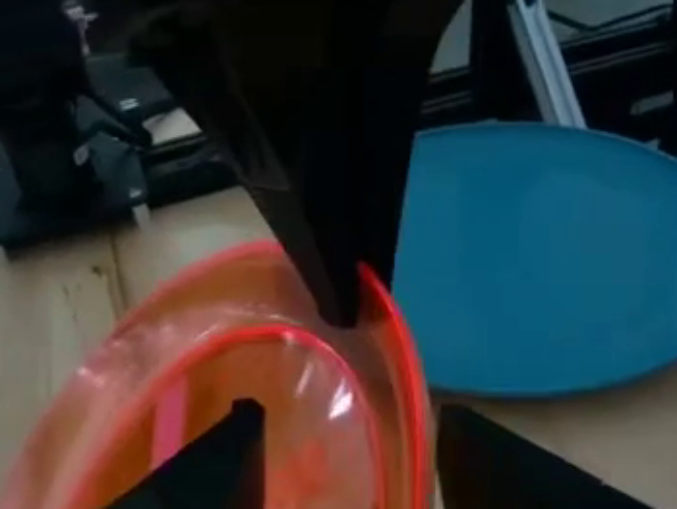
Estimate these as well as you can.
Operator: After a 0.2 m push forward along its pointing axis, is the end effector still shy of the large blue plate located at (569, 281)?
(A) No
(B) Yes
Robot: (B) Yes
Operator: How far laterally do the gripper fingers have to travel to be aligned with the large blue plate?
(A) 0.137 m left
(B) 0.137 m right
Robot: (B) 0.137 m right
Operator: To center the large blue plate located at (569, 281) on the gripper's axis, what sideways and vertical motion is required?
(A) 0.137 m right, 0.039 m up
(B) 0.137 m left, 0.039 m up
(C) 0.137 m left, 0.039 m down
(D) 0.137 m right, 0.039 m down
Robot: (D) 0.137 m right, 0.039 m down
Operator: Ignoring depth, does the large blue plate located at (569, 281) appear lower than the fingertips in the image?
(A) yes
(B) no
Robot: (B) no
